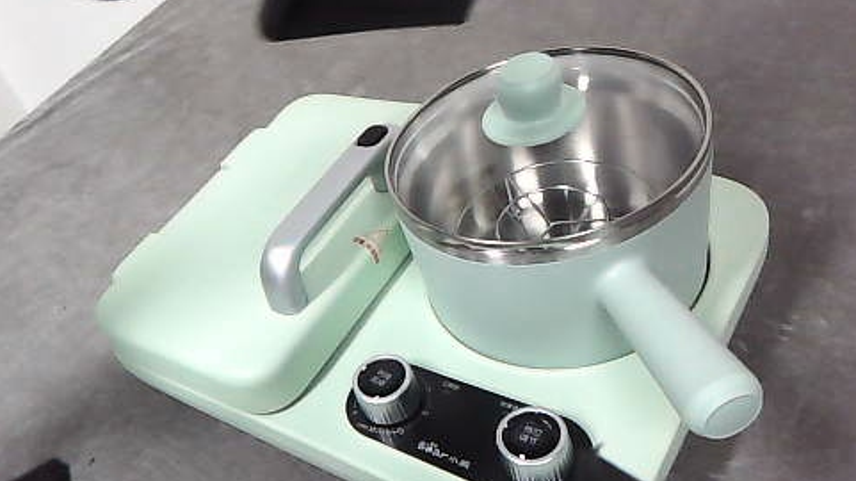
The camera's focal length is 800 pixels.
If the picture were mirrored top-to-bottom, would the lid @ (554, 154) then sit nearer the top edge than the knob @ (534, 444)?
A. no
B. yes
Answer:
A
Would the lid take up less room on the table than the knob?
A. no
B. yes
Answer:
A
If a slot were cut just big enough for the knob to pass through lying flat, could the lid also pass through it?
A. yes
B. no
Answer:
B
